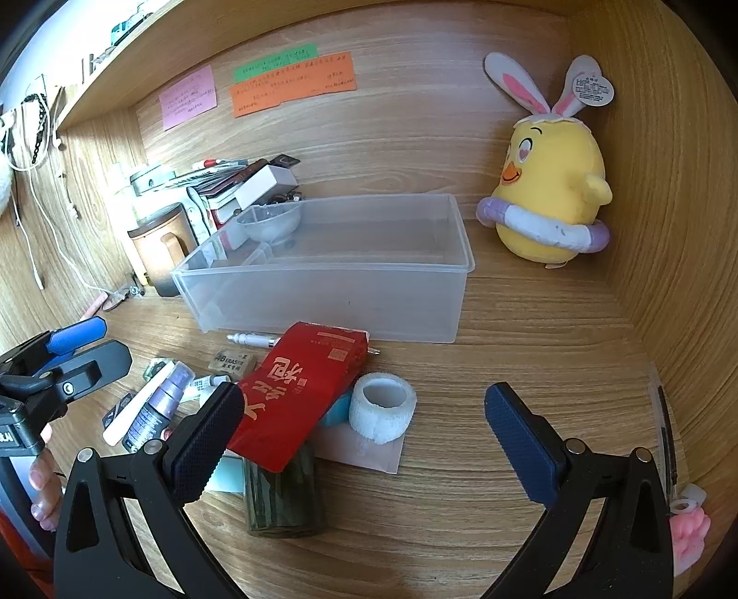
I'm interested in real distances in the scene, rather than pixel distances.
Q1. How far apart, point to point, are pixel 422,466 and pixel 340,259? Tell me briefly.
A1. Somewhere around 25.9 centimeters.

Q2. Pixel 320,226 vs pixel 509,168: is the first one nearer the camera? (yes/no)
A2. No.

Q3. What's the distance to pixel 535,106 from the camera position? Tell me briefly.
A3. About 23.5 centimeters.

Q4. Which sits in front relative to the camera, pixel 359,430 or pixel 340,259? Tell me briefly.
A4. That's pixel 359,430.

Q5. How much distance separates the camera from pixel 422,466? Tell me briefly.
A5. Maybe 14.7 centimeters.

